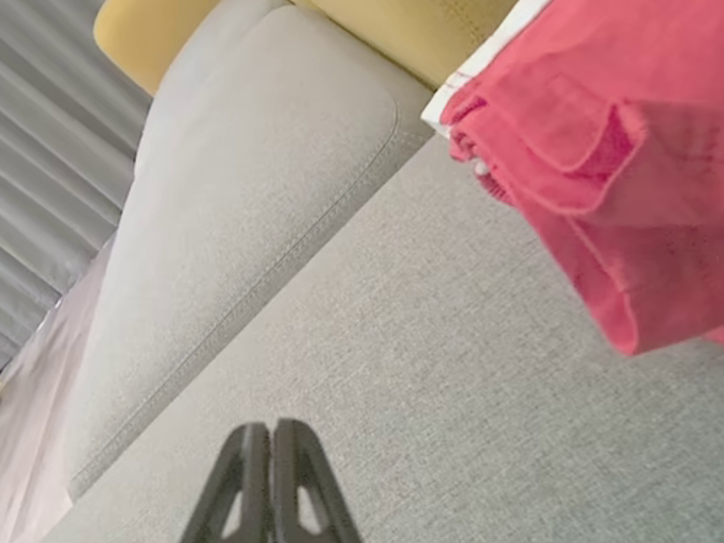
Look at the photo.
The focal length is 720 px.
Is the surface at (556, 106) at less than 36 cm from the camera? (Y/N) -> Y
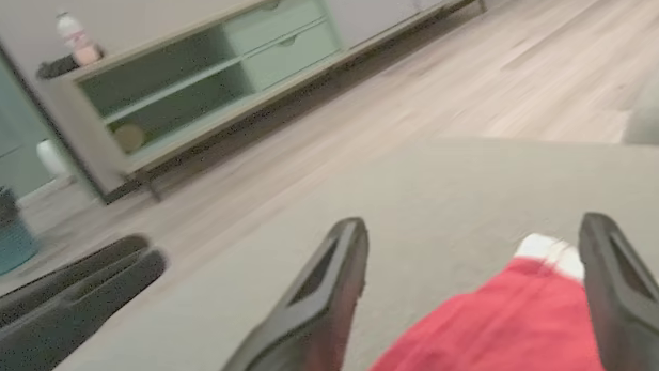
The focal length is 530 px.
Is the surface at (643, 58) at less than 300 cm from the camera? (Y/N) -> Y
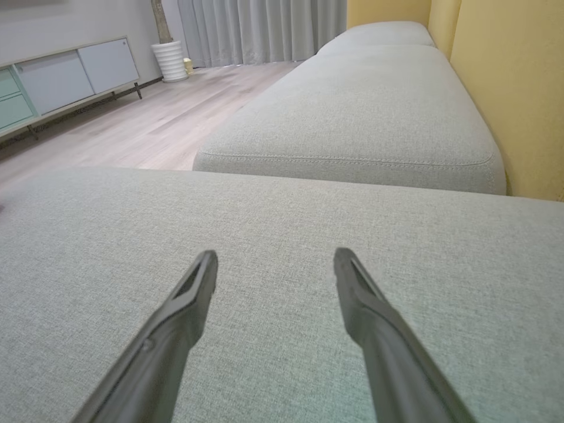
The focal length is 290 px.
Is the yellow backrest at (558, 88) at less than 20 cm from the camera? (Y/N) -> N
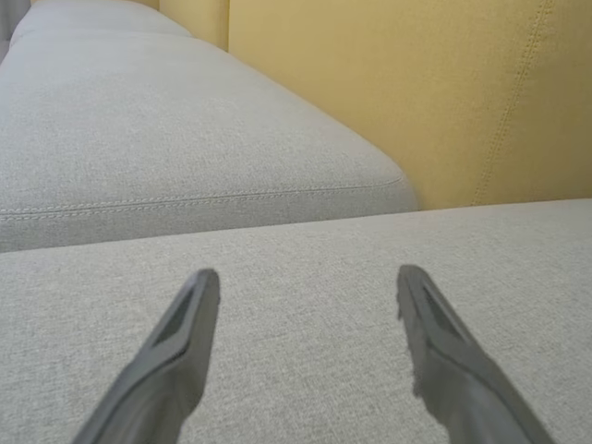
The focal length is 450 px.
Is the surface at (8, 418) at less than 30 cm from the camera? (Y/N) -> Y
